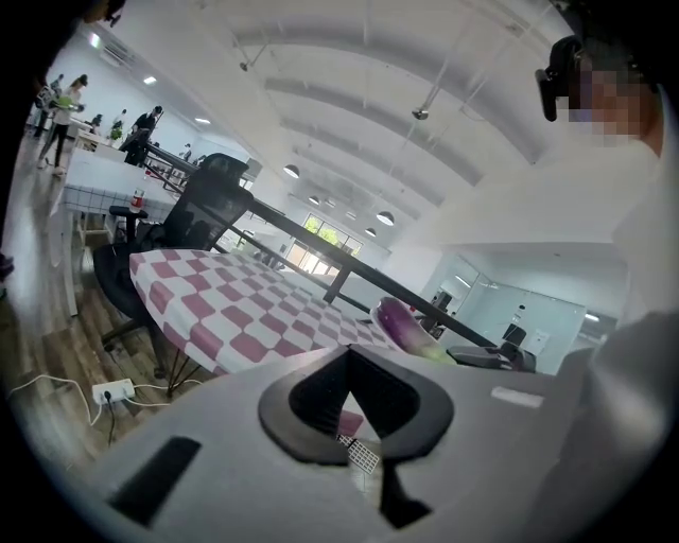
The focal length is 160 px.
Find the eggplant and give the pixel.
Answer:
(400,322)

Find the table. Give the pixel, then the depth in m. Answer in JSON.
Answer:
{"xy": [233, 298], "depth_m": 0.470}

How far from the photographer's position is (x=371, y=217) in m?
6.103

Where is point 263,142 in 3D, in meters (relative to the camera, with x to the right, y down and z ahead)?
(-2.492, -4.043, 3.918)

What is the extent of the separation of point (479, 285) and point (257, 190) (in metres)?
7.724

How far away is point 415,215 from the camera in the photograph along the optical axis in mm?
5231

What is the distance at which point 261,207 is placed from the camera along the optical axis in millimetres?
905

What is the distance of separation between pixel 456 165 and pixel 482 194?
854 mm

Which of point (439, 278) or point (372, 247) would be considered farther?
point (372, 247)

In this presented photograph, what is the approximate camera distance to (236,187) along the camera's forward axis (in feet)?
2.496

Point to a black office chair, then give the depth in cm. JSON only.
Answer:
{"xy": [206, 213], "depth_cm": 75.5}

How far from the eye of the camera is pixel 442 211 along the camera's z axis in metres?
3.813

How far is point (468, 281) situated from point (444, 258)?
1159 millimetres

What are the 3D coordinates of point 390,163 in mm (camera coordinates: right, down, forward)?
(1253, -2856, 3693)

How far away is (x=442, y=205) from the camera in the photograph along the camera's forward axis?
3963 mm

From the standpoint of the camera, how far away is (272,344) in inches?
15.76

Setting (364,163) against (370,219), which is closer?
(364,163)

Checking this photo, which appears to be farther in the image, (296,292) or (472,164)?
(472,164)

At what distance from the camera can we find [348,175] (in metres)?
4.916

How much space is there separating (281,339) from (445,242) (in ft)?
12.471
